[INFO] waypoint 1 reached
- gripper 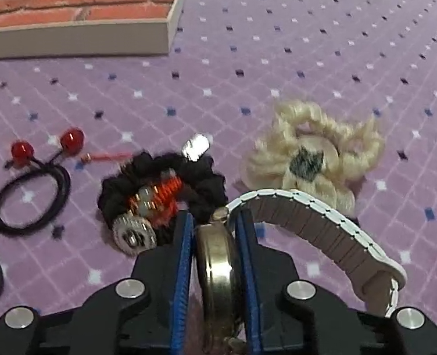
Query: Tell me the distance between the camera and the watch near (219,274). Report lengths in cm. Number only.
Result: 9
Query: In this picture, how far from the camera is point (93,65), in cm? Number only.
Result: 29
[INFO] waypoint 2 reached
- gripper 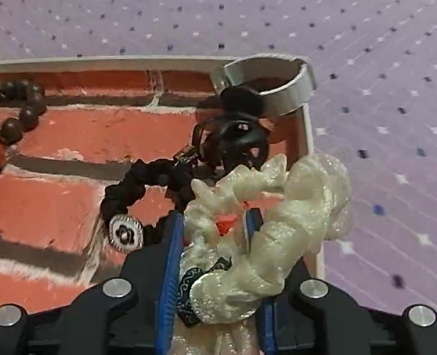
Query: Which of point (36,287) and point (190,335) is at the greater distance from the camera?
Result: point (36,287)
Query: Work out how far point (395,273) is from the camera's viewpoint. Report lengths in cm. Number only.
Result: 18
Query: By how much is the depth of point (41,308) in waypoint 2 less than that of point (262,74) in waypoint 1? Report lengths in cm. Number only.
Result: 11
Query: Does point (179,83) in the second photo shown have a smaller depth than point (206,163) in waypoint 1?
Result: No.
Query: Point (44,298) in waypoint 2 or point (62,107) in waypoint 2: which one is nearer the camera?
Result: point (44,298) in waypoint 2
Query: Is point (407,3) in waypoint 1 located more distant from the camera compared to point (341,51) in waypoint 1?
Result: Yes.
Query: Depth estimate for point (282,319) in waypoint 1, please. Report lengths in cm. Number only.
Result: 7
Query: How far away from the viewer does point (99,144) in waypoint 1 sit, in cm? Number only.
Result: 22
